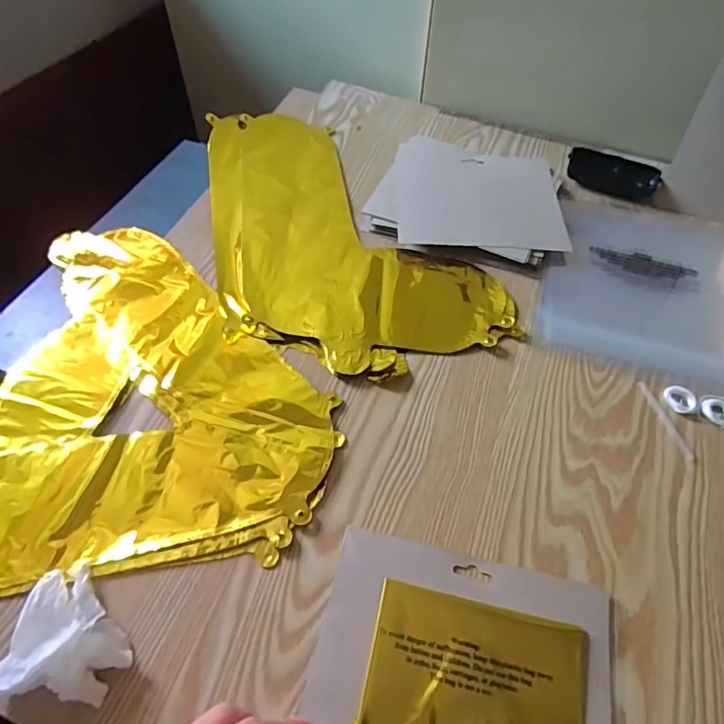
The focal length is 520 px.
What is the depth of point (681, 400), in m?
0.470
